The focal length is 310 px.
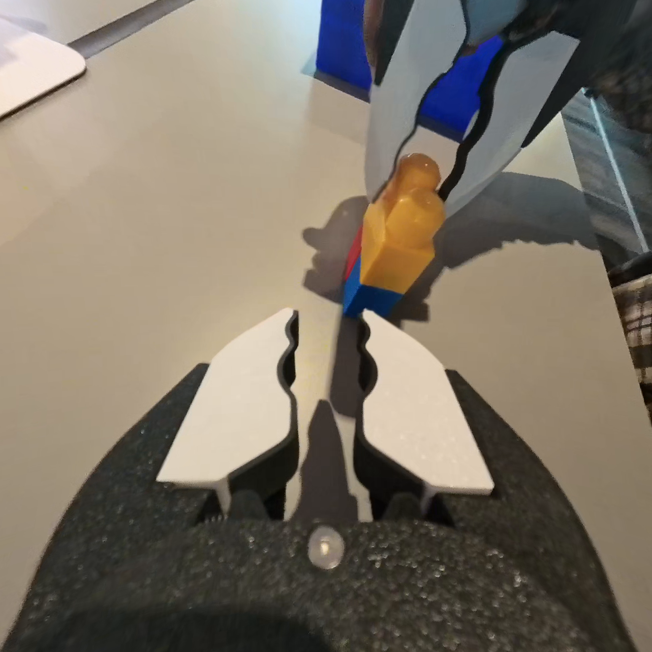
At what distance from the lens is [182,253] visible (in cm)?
22.2

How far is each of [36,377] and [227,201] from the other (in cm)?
17.5

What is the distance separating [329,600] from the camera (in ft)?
0.139

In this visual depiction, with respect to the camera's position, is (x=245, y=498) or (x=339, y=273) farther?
(x=339, y=273)

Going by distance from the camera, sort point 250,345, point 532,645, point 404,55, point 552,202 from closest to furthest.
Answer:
point 532,645 < point 250,345 < point 404,55 < point 552,202

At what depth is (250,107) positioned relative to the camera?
33.0cm

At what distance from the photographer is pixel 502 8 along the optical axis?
0.141 m

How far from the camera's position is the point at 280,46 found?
413 millimetres

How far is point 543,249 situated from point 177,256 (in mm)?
365

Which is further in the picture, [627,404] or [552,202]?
[552,202]

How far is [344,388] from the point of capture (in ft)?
0.661

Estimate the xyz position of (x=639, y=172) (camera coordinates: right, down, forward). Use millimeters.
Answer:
(2569, -1248, 2531)

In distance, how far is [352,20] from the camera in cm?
35.5

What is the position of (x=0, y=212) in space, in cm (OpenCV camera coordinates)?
(-21.0, -7.2, 20.3)

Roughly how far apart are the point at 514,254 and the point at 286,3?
511mm

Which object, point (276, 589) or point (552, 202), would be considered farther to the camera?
point (552, 202)

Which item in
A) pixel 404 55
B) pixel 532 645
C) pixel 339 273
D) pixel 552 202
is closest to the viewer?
pixel 532 645

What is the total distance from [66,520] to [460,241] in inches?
13.13

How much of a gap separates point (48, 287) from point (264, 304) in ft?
0.417

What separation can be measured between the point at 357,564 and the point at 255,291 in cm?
19.4

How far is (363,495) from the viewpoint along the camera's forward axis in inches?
6.76

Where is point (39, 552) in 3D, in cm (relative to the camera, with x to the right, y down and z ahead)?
(-12.3, 9.8, 13.0)

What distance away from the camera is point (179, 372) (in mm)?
181
